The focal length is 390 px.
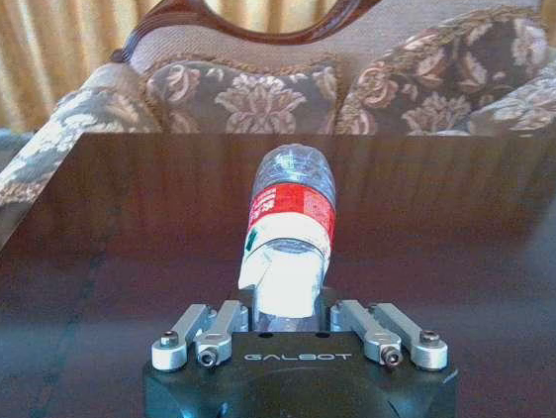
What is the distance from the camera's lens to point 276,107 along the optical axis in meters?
1.380

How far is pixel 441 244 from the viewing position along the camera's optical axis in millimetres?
332

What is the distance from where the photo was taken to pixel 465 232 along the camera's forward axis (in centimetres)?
34.7

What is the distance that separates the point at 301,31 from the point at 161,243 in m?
1.456

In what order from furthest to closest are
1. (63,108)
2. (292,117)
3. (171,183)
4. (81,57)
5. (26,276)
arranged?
(81,57) > (292,117) > (63,108) > (171,183) > (26,276)

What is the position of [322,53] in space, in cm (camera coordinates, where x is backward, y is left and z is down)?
(-150.5, -16.9, -59.7)

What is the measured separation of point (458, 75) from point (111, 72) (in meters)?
1.245

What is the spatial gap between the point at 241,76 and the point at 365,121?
469 mm

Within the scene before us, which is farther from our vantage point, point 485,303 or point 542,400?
point 485,303

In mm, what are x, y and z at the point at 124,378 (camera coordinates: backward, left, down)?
(-215, 86, 95)

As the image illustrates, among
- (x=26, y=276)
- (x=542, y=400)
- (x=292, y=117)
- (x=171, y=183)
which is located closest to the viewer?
(x=542, y=400)

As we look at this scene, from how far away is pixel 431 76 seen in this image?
4.577 feet

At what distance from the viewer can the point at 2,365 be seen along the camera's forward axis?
8.53 inches

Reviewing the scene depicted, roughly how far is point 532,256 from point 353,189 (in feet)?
0.527

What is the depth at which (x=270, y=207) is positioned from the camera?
9.87 inches

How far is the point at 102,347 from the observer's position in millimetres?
230

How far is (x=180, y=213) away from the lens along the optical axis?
345 mm

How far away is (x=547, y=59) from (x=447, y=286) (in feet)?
5.087

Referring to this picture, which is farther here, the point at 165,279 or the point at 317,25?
the point at 317,25

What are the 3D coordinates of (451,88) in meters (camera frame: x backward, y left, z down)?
(-1.410, -0.622, -0.431)

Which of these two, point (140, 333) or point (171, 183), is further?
point (171, 183)

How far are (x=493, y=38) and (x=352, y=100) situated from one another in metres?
0.516

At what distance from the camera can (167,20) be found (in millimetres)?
1425
